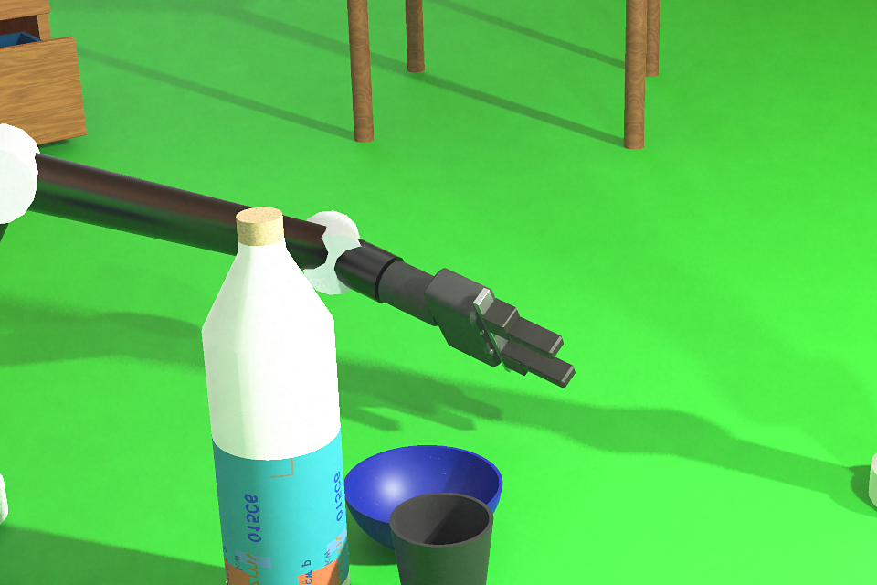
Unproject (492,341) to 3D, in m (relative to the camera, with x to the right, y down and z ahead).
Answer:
(0.047, 0.042, 1.333)

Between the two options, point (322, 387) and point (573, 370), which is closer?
point (322, 387)

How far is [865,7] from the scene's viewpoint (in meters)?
2.859

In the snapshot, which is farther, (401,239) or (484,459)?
(401,239)

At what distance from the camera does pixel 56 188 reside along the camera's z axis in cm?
117.4

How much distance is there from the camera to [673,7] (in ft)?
9.539

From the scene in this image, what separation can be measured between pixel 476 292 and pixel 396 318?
0.326 metres

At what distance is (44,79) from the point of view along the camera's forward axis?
213.8cm

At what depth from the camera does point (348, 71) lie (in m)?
2.549

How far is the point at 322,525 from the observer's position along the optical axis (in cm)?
105.9

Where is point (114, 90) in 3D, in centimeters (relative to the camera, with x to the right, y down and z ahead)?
(-51.8, -32.2, 248.3)

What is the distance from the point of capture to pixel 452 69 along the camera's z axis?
253.9 centimetres

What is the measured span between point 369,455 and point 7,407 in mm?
362

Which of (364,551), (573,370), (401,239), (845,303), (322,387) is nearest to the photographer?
(322,387)

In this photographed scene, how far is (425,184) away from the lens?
2012mm

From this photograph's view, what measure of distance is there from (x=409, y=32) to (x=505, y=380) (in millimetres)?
1155

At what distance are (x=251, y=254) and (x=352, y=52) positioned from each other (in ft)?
3.877

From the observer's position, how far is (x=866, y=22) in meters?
2.754

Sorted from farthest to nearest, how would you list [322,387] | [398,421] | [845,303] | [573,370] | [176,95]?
[176,95] → [845,303] → [398,421] → [573,370] → [322,387]

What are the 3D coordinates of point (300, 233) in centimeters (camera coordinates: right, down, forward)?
(-12.2, -5.2, 136.6)

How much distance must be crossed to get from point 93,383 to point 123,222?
0.312 m

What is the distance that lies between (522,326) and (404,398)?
7.81 inches
